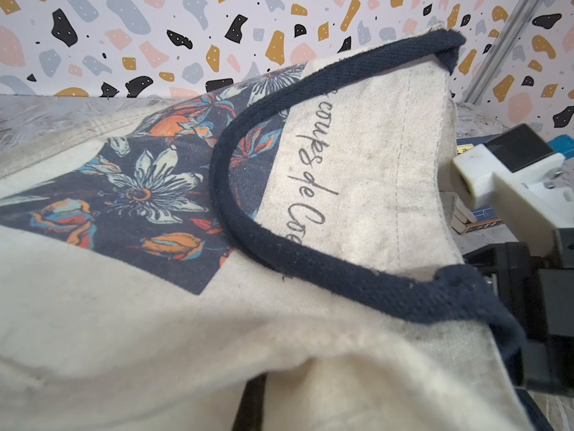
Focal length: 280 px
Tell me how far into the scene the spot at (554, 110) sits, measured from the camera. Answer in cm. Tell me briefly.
Maybe 65.6 centimetres.
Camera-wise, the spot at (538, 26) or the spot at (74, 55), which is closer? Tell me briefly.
That would be the spot at (74, 55).
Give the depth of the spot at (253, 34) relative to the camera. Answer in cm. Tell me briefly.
Maybe 51.2 centimetres.
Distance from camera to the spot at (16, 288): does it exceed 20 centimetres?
No.
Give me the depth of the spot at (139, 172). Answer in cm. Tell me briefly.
Close to 16.1 centimetres.
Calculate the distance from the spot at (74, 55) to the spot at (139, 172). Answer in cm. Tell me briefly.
Around 42.3 centimetres, point to point.
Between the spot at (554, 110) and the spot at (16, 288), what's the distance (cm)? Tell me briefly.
Close to 91.6 centimetres.
